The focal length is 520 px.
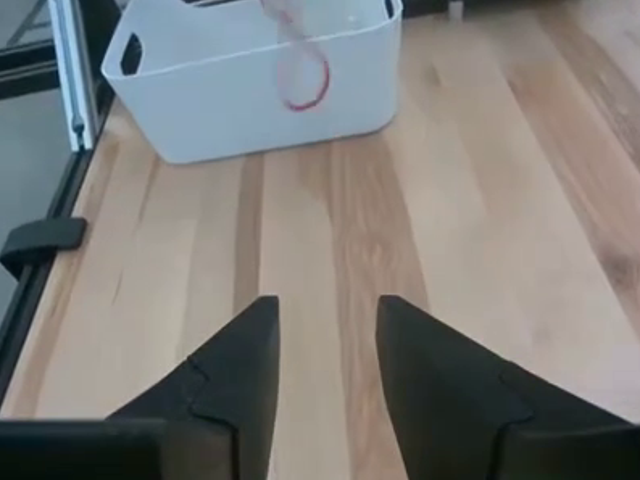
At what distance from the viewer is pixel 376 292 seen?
11.15 inches

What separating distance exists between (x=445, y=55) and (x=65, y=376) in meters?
0.352

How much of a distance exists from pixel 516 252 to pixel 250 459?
245 millimetres

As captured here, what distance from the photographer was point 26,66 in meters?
0.495

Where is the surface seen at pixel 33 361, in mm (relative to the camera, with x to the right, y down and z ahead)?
(-164, 69, 286)

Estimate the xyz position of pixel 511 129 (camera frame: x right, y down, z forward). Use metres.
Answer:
(0.124, -0.072, 0.348)

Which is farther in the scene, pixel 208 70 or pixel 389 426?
pixel 208 70

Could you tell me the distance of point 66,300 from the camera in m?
0.312

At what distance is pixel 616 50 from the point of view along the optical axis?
38.4 centimetres

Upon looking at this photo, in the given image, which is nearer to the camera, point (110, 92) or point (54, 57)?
point (110, 92)

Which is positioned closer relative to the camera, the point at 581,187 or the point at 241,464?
the point at 241,464

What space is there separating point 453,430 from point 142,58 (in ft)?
1.262

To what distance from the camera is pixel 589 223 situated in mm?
291

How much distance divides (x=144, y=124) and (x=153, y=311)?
128 millimetres

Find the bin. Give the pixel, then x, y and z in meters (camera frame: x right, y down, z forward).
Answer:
(229, 78), at (-0.057, -0.101, 0.319)

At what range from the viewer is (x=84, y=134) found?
411mm

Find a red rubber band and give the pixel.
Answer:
[303,76]

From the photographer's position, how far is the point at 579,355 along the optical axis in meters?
0.245

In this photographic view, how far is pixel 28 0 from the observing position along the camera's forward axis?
9.455 feet
